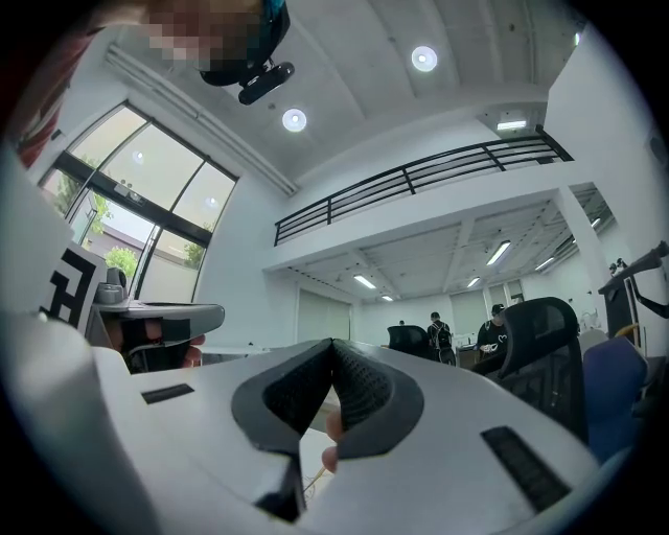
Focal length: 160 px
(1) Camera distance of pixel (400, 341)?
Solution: 0.88 m
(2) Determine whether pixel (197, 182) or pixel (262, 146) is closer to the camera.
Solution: pixel (197, 182)
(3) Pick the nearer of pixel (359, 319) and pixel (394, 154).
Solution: pixel (394, 154)
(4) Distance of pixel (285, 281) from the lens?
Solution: 3.59 m
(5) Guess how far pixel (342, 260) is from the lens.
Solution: 3.23 m
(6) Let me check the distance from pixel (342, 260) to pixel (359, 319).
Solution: 3.80 m
